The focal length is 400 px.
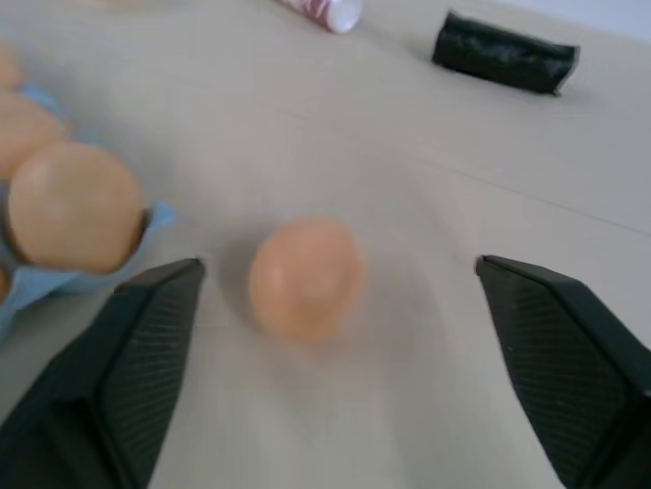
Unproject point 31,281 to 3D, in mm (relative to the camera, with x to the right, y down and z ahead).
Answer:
(-78, 10, 108)

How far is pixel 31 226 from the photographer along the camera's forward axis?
116mm

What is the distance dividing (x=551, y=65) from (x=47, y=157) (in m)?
0.364

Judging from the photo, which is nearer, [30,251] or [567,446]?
[567,446]

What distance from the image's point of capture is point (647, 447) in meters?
0.055

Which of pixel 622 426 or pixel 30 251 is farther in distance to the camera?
pixel 30 251

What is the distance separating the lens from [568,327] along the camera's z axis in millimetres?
68

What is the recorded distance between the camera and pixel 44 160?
121mm

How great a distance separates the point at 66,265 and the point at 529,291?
0.124 m

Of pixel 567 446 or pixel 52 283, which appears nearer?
pixel 567 446

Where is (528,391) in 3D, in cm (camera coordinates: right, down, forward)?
(4.1, 2.9, 7.9)

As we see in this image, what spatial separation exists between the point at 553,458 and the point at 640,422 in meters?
0.020

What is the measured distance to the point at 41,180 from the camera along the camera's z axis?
0.384 ft

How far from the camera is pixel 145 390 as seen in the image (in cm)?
6.6

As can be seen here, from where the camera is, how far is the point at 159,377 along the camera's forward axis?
72 mm

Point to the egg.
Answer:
[305, 276]

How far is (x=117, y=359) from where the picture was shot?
0.059m

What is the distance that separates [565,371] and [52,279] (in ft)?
0.408
